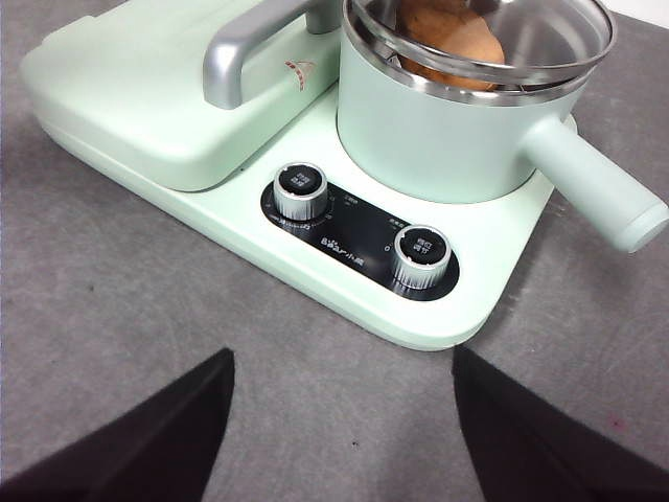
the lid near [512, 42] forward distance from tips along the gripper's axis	25.6 centimetres.
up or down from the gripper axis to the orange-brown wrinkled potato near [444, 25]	Up.
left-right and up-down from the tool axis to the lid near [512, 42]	Right 11.8 centimetres, then up 8.7 centimetres.
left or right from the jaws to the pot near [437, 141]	Right.
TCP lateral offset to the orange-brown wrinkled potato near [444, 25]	Right 6.3 centimetres.
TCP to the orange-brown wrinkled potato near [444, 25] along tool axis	22.3 centimetres.
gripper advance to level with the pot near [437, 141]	17.4 centimetres.
